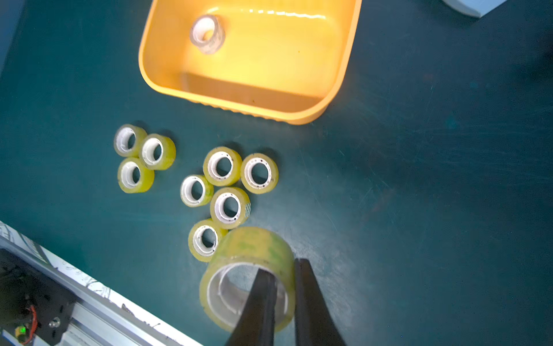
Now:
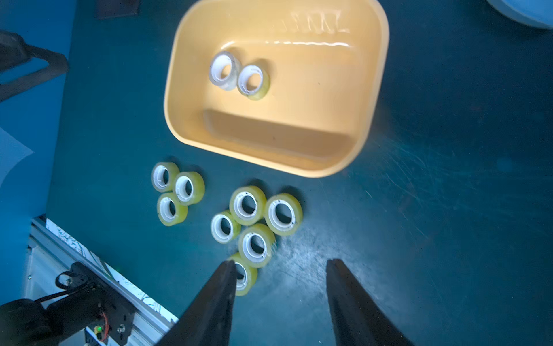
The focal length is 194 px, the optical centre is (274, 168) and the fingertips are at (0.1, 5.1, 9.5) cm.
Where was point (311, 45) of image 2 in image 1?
[293, 16]
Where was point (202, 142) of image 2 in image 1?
[179, 93]
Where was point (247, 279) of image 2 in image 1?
[217, 243]
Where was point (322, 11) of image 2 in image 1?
out of view
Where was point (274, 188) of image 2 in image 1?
[252, 149]
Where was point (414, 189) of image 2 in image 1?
[380, 146]
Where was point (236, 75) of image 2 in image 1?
[218, 38]
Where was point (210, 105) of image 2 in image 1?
[188, 67]
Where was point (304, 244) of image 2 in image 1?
[280, 205]
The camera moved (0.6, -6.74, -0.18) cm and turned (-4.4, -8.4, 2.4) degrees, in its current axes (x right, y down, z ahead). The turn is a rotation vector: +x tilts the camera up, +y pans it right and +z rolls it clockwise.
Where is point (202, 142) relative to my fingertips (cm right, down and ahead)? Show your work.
In image 1: (179, 93)
Lens distortion: small
With the camera's turn undone = (179, 93) rotated by (4.4, 8.4, -2.4) degrees = (207, 84)
Parallax in y = 84 - 142 = -58 px
Pixels from centre = 84 - 168 = -84 px
Depth = (focal length * move down - pixels from centre * move ahead) / parallax = (194 * (-6.74) - (-84) * (-0.18)) / (-58) = (-1307.56 - 15.12) / (-58) = -1322.68 / (-58) = 22.8 cm
Right of the camera ~ -8.5 cm
Down from the camera ~ -2.8 cm
From the fingertips = (right, down, depth) - fingertips = (-8.5, -2.8, 22.8) - (0.1, 5.1, 9.5) = (-8.6, -7.9, 13.3) cm
If I closed now, would that point be between the fingertips? no
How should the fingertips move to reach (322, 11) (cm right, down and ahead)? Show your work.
In image 1: out of view, so can't triangulate
Depth ~ 19.9 cm
Right of the camera ~ 4.9 cm
Down from the camera ~ -15.0 cm
From the fingertips = (right, down, depth) - fingertips = (4.9, -15.0, 19.9) - (0.1, 5.1, 9.5) = (4.8, -20.1, 10.4) cm
If I closed now, would that point be between the fingertips? no
